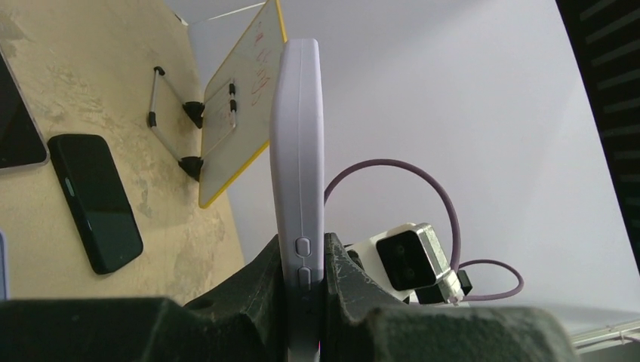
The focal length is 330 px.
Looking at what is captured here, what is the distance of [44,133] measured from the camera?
12.40 inches

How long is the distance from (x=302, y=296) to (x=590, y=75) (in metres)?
3.675

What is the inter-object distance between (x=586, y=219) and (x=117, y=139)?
994 millimetres

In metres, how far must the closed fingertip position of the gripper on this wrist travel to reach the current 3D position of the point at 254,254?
0.712

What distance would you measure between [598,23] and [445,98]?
9.380 feet

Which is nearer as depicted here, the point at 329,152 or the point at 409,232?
the point at 409,232

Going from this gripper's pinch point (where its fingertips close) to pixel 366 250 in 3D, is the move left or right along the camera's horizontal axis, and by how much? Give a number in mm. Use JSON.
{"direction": "right", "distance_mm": 41}

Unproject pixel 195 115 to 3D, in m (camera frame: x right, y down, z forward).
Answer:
(-0.276, -0.147, 0.686)

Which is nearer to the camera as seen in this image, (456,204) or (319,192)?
(319,192)

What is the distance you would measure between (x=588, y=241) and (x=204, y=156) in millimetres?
910

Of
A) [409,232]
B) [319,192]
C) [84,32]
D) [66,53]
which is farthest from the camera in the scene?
[84,32]

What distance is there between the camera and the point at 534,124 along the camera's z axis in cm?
79.5

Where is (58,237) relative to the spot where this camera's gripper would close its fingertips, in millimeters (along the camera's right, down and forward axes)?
(-242, 25, 152)

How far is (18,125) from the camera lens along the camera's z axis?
27.8cm

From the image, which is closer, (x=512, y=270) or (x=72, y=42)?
(x=72, y=42)

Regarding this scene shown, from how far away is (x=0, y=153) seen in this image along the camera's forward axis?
0.257 metres

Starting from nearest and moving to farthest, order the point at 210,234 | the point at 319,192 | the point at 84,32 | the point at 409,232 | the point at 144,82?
the point at 319,192 → the point at 409,232 → the point at 84,32 → the point at 144,82 → the point at 210,234

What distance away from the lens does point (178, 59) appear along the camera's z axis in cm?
70.4

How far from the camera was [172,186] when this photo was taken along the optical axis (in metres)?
0.540

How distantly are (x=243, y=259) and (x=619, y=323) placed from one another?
3.036ft

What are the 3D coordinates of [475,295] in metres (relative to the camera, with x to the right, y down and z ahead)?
(0.374, 0.276, 0.799)

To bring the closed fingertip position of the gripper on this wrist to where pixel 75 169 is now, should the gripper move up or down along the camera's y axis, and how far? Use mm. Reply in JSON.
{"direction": "up", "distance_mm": 40}

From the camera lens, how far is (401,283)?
0.246 meters

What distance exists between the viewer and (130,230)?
0.385 meters

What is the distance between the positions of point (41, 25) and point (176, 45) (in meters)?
0.397

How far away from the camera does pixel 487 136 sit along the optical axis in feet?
2.626

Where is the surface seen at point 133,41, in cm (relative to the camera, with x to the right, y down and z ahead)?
(-31.7, -23.6, 53.3)
